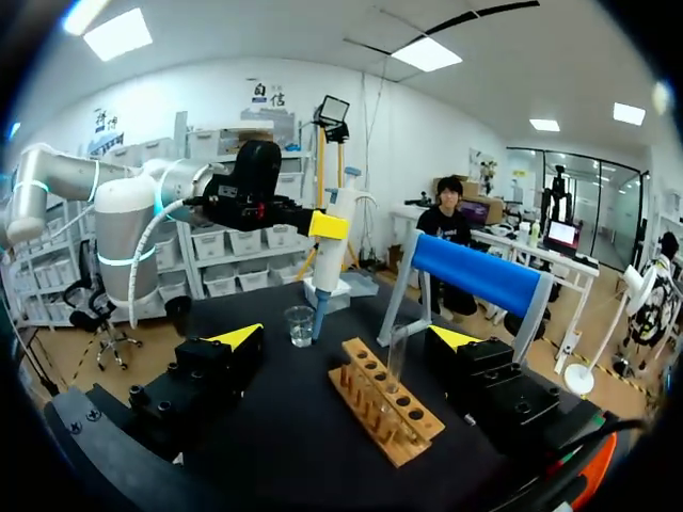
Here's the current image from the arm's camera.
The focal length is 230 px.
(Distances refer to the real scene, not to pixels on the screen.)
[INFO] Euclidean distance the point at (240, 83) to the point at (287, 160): 4ft
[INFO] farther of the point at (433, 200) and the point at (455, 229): The point at (433, 200)
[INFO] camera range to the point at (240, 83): 6ft
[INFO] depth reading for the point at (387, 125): 9ft
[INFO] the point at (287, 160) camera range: 7ft
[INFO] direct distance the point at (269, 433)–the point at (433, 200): 12ft
